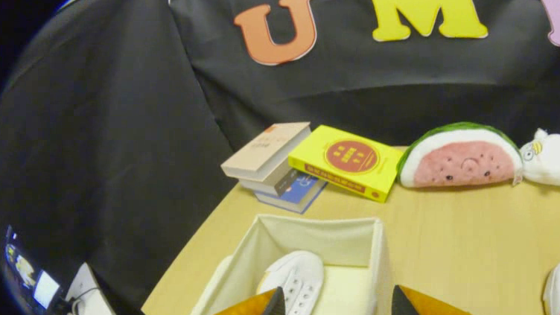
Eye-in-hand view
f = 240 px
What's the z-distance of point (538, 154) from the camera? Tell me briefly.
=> Roughly 295 mm from the viewpoint.
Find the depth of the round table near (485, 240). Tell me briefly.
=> Estimated at 288 mm.
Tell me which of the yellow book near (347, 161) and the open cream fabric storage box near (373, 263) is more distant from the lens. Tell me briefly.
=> The yellow book is further away.
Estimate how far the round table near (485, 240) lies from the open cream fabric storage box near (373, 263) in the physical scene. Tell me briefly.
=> I get 280 mm.
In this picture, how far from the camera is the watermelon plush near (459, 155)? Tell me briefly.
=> About 397 mm.
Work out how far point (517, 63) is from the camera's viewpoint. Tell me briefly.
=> Maybe 383 mm.
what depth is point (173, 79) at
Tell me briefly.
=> Estimated at 908 mm.
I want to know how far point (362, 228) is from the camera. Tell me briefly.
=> It's 282 mm away.
